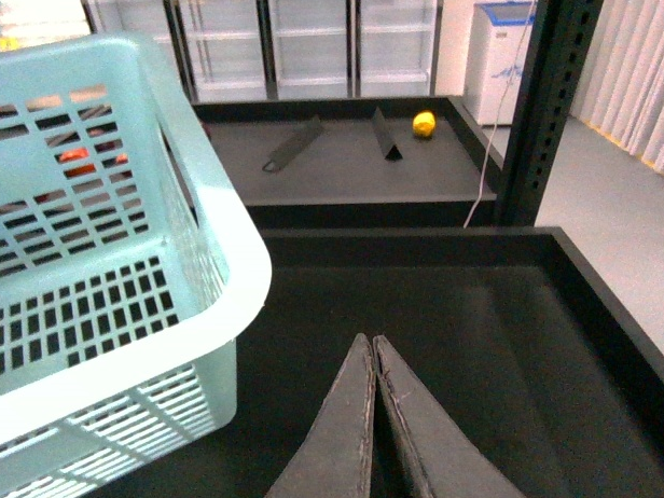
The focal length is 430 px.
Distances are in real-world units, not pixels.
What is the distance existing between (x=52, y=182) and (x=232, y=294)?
0.825 feet

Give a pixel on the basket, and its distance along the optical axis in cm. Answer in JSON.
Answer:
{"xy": [152, 262], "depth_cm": 39.7}

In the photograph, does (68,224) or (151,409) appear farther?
(68,224)

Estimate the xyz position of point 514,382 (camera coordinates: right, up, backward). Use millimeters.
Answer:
(239, -174, -554)

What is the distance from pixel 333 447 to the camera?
0.212 ft

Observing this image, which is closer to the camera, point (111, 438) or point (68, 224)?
point (111, 438)

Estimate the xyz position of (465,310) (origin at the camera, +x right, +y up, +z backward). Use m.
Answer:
(0.209, -0.097, -0.669)

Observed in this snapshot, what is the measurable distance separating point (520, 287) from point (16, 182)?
683mm

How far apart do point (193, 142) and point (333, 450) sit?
0.188 metres

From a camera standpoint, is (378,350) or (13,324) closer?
(378,350)

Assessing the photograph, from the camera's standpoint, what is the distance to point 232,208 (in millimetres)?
185

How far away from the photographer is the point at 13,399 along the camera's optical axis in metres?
0.131

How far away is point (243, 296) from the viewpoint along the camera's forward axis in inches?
6.11

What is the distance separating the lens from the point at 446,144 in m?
1.234

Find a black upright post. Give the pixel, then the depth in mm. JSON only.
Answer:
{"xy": [539, 110], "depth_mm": 650}

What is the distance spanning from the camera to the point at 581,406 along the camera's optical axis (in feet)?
1.700

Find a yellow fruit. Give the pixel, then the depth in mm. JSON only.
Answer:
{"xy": [423, 123], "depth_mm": 1270}

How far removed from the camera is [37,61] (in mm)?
279

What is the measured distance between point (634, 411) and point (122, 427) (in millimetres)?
573

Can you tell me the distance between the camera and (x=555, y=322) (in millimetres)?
643
